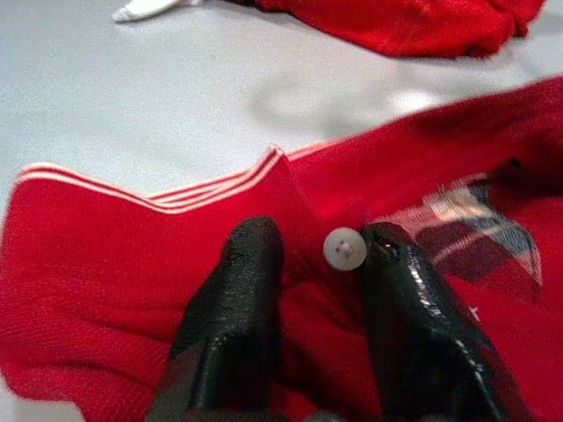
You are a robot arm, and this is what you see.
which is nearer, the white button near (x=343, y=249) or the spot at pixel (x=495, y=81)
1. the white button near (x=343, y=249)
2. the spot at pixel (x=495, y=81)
1.
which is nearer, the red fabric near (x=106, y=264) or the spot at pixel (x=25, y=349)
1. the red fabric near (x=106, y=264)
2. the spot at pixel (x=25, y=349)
2.
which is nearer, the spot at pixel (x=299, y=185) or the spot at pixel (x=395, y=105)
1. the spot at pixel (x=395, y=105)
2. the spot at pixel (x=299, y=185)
2.
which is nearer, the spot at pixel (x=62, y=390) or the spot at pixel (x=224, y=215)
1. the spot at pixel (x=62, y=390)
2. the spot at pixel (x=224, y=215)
1.
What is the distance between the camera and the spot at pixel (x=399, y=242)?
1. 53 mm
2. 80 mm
2.
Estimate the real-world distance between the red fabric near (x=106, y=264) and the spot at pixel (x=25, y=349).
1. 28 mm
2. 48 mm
1.
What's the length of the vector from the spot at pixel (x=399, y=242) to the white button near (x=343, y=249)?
14 mm
